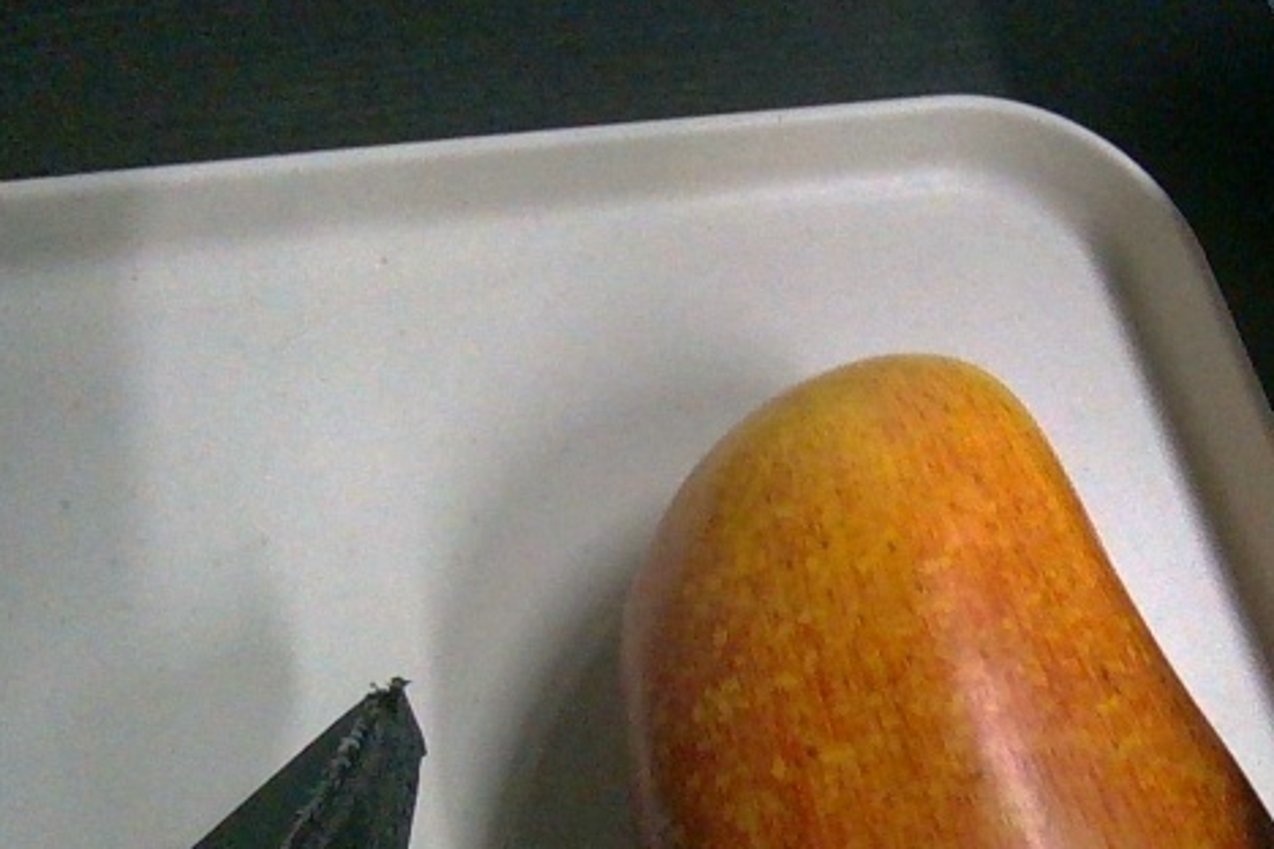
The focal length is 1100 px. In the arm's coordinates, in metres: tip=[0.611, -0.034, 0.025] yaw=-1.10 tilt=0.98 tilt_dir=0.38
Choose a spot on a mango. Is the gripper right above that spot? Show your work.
Mango: at (984, 763)
Spot straight below the gripper: (859, 729)
Offset right in the picture ≈ 0.006 m
Offset up in the picture ≈ -0.006 m
Picture right, in the arm's axes = (cos(yaw), sin(yaw)) = (cos(-1.10), sin(-1.10)) = (0.454, -0.891)
Picture up, in the arm's axes = (-sin(yaw), cos(yaw)) = (0.891, 0.454)
Move = offset right × picture right + offset up × picture up = 0.006 × (0.454, -0.891) + (-0.006) × (0.891, 0.454) = (-0.003, -0.008) m
Goal = tip + move = (0.611, -0.034) + (-0.003, -0.008) = (0.608, -0.042) m
Length of the move = √((-0.003)² + (-0.008)²) = 0.009 m
Lined up (within 0.02 m)? 0.009 < 0.02, so yes
